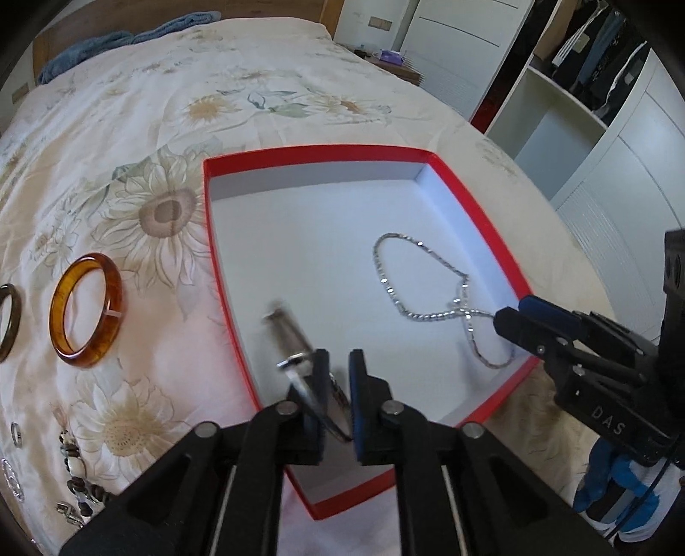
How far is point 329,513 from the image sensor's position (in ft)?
0.265

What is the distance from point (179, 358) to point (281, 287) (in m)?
0.076

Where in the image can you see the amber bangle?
(86, 309)

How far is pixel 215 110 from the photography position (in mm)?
254

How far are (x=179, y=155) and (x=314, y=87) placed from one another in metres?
0.281

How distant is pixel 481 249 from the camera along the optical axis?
20.5 cm

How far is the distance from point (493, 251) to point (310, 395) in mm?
191

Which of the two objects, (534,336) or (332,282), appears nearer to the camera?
(534,336)

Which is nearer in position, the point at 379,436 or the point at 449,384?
the point at 379,436

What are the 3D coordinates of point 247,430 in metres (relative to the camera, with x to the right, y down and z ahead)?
(-0.027, 0.042, 0.066)

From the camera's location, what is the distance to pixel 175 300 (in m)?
0.140

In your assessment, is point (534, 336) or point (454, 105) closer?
point (534, 336)

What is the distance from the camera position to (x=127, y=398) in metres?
0.102

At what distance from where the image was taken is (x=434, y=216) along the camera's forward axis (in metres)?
0.231

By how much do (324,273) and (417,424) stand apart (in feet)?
0.390

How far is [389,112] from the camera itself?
344 millimetres

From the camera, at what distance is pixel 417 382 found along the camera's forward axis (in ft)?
0.500

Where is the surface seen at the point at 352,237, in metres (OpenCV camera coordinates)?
(0.010, -0.038, 0.192)
